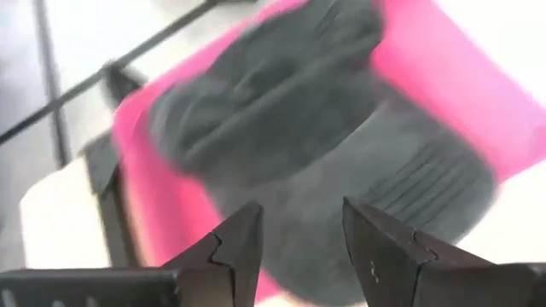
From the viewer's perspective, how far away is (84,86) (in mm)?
1572

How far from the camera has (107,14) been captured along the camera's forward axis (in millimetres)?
1651

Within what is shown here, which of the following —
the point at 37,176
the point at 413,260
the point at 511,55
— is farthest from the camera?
the point at 37,176

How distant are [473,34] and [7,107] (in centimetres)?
236.7

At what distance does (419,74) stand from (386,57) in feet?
0.10

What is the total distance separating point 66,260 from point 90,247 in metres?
0.03

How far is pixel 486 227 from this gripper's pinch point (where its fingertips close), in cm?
16.8

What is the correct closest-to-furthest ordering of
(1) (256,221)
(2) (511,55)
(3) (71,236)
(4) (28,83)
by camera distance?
(1) (256,221)
(2) (511,55)
(3) (71,236)
(4) (28,83)

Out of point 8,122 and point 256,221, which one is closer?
point 256,221

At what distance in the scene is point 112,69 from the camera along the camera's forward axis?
0.934ft

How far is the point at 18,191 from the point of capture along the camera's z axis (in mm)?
1511

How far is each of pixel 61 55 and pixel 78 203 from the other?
6.231ft

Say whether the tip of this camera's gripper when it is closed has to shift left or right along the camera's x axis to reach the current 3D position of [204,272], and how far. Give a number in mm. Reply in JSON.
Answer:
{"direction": "left", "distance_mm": 21}

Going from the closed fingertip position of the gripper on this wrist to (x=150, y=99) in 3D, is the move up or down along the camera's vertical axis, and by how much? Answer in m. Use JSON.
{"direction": "up", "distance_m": 0.070}

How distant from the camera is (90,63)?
1.60 m

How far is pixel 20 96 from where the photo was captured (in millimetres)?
1696

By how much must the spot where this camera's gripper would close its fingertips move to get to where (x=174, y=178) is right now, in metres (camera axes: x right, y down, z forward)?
(-0.108, 0.002, 0.158)

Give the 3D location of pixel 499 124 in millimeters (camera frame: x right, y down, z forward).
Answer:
(172, -24, 209)

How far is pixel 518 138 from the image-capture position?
20.3cm

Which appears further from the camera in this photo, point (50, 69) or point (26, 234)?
point (50, 69)

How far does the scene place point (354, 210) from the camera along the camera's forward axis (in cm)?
9.1

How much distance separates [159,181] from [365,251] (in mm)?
215

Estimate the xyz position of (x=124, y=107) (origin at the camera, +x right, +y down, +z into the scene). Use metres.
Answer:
(-0.132, -0.044, 0.241)

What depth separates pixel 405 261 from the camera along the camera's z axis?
6.3cm

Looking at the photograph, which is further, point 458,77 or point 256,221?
point 458,77

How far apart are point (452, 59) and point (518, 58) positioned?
0.05m

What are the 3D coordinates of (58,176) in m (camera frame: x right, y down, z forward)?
(-0.256, 0.023, 0.323)
